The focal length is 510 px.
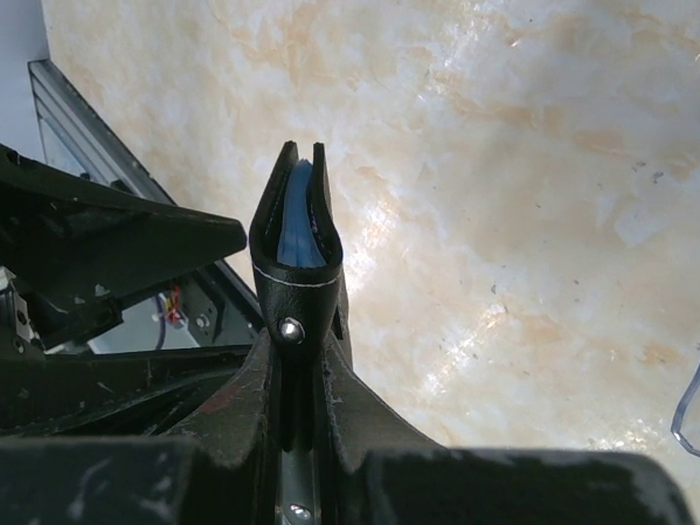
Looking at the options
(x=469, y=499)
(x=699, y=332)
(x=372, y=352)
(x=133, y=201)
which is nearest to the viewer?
(x=469, y=499)

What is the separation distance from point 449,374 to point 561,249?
111 mm

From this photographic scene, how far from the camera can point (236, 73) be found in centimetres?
32.0

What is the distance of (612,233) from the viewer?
20.1cm

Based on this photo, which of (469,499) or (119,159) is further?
(119,159)

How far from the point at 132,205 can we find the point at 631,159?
174mm

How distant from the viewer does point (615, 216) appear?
7.79 inches

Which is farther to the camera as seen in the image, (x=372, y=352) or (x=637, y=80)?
(x=372, y=352)

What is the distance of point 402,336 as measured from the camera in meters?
0.31

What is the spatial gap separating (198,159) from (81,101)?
25.3cm

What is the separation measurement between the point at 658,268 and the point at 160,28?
13.74 inches

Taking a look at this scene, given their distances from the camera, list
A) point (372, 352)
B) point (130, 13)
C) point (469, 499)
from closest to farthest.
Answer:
1. point (469, 499)
2. point (372, 352)
3. point (130, 13)

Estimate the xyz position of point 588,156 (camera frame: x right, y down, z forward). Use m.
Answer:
(0.089, -0.040, 0.195)

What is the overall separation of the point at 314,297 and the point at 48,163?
731mm

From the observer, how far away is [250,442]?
68 mm

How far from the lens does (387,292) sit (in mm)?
307

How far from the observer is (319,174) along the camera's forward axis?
5.27 inches

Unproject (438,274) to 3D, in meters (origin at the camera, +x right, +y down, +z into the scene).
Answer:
(0.046, 0.006, 0.272)

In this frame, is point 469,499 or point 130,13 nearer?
point 469,499

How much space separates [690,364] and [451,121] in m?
0.14

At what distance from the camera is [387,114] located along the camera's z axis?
25.2 cm

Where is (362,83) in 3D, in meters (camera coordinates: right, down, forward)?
(0.006, -0.089, 0.254)

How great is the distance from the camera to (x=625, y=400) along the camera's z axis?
0.23 metres
